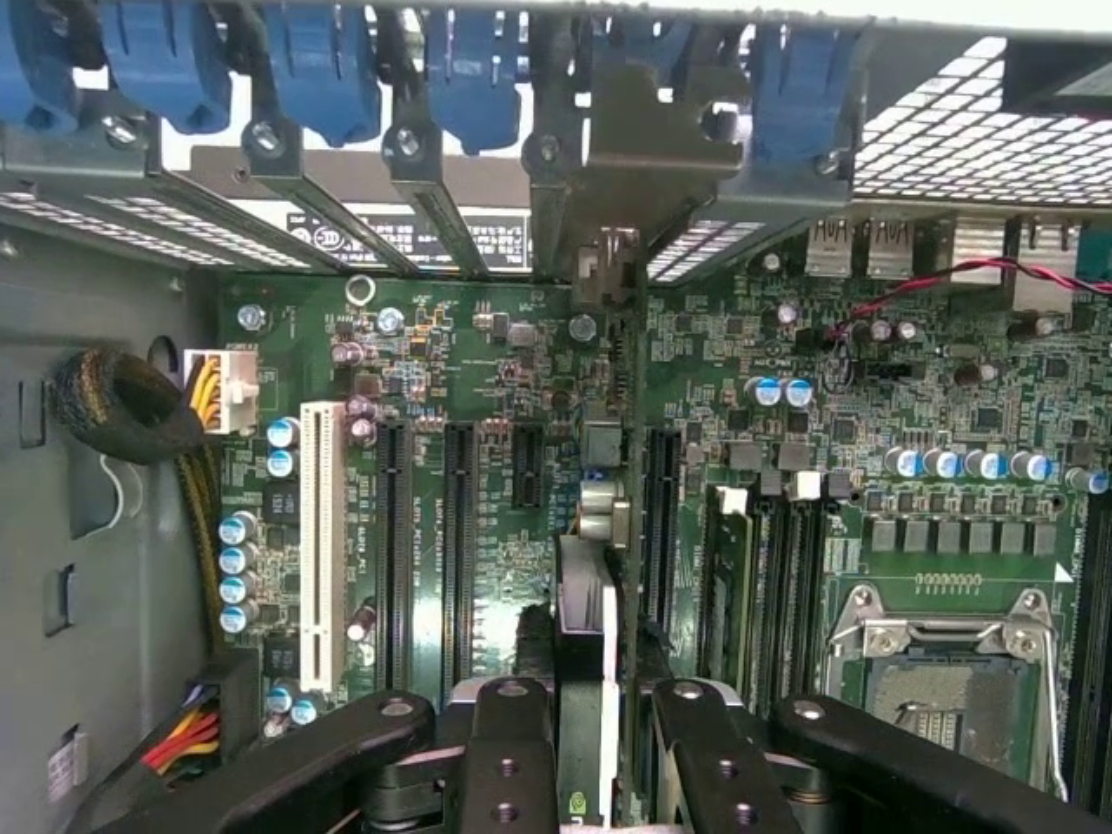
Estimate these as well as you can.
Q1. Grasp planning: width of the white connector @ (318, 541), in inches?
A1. Approximately 0.5 in.

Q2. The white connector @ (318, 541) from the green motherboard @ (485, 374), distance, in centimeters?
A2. Approximately 7.0 cm.

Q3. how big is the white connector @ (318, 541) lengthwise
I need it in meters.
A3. Approximately 0.086 m.

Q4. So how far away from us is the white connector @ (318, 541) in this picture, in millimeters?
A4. Approximately 201 mm.

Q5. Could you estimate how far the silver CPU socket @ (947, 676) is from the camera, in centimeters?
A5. Approximately 21.9 cm.

